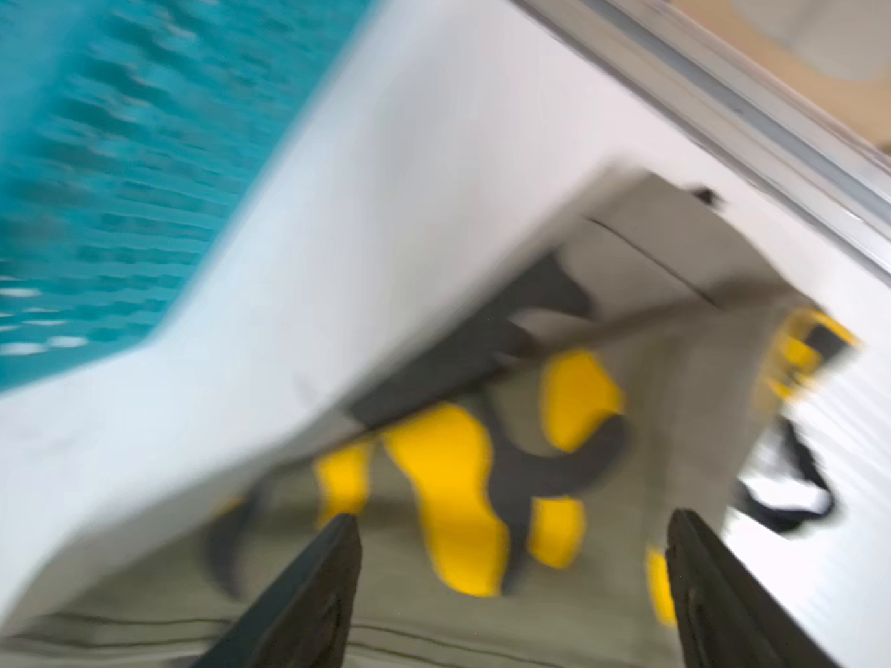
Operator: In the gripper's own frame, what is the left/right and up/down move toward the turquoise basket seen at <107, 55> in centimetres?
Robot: 9.6 centimeters left and 8.7 centimeters up.
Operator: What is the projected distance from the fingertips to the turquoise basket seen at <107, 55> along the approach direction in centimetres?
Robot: 5.7 centimeters.
